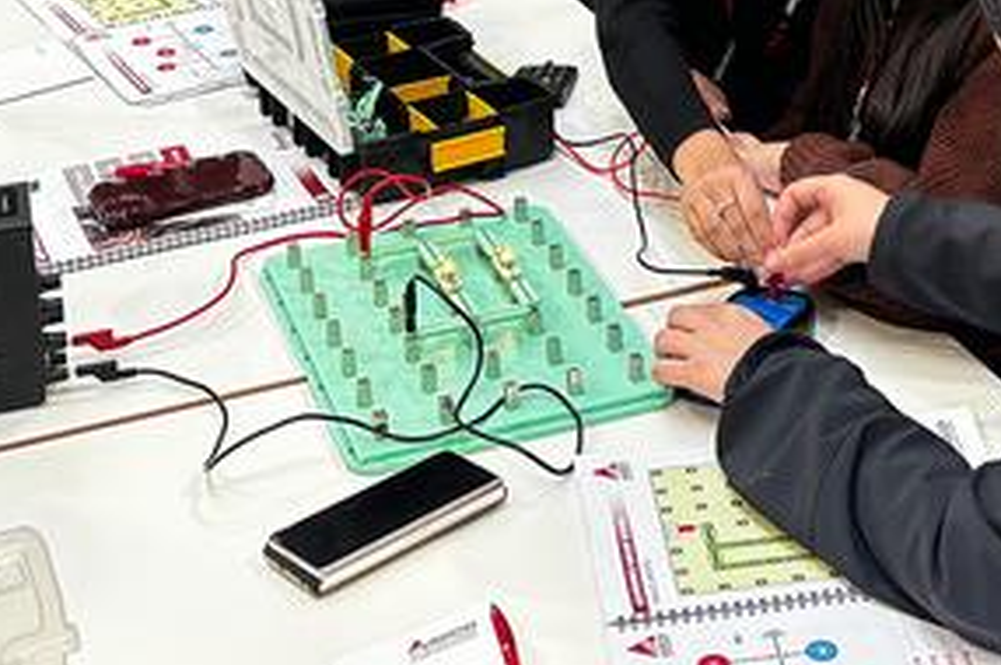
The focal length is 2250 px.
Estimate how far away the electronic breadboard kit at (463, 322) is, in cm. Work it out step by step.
Edges: (302, 379), (630, 306)
Physical size ≈ 26.8 cm
Apparent size = √((630 - 302)² + (379 - 306)²) = 336 px
Distance from the camera = focal length · physical size / apparent size = 2250 · 26.8 / 336 = 179.5 cm
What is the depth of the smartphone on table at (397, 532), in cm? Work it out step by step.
Edges: (282, 574), (492, 469)
Physical size ≈ 16.0 cm
Apparent size = √((492 - 282)² + (574 - 469)²) = 235 px
Distance from the camera = focal length · physical size / apparent size = 2250 · 16.0 / 235 = 153.2 cm
